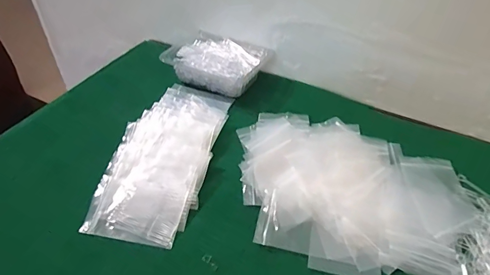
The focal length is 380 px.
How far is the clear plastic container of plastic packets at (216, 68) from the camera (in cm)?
69.9
